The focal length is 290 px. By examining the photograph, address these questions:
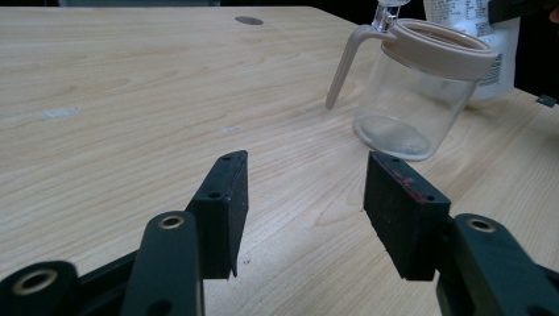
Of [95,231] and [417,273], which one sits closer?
[417,273]

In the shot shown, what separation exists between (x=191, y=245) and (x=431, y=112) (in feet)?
0.692

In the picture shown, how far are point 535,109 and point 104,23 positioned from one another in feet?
1.949

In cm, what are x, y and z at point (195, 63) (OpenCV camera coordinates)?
(-9.4, -10.6, 32.0)

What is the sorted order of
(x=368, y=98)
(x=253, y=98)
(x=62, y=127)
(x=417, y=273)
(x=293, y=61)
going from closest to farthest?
(x=417, y=273), (x=62, y=127), (x=368, y=98), (x=253, y=98), (x=293, y=61)

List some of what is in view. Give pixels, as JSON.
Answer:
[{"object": "glass jar", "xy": [421, 99]}]

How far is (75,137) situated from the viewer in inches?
7.70

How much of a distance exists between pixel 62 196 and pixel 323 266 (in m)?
0.149

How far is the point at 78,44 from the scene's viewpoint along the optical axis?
1.016 feet

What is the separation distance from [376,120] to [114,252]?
20.3 cm

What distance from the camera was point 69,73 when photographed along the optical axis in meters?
0.259

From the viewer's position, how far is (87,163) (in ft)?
0.588

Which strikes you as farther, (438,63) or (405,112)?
(405,112)

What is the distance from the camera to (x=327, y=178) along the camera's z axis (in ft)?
0.682

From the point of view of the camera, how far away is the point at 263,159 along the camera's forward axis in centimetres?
21.2

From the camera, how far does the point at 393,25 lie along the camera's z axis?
0.659 feet

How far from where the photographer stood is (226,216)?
2.88 inches

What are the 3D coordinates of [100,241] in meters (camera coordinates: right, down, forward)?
(-0.089, 0.042, 0.142)
